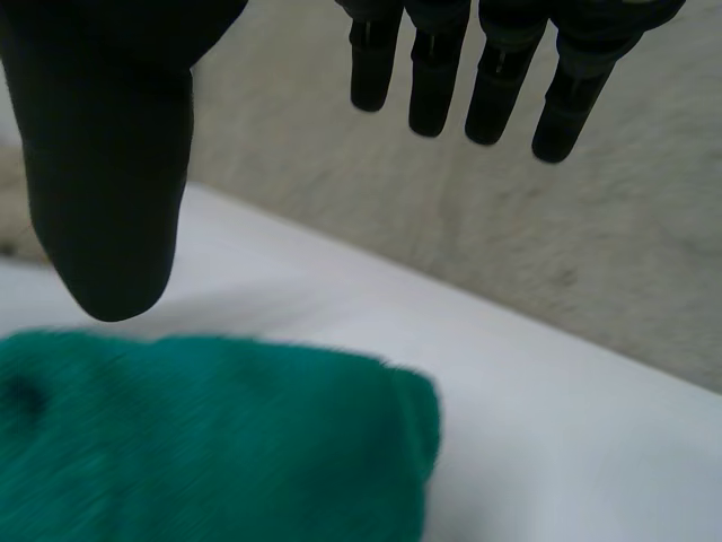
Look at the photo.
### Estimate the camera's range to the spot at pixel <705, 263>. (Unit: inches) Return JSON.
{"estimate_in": 20.0}

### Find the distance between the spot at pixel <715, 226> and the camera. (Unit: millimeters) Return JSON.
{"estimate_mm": 496}

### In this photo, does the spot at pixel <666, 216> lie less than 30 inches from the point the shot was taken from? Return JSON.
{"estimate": true}

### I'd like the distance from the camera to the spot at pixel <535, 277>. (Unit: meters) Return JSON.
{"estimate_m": 0.612}

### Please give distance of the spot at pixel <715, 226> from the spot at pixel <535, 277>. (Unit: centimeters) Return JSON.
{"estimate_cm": 20.5}

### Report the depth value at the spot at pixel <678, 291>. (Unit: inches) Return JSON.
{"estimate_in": 20.8}

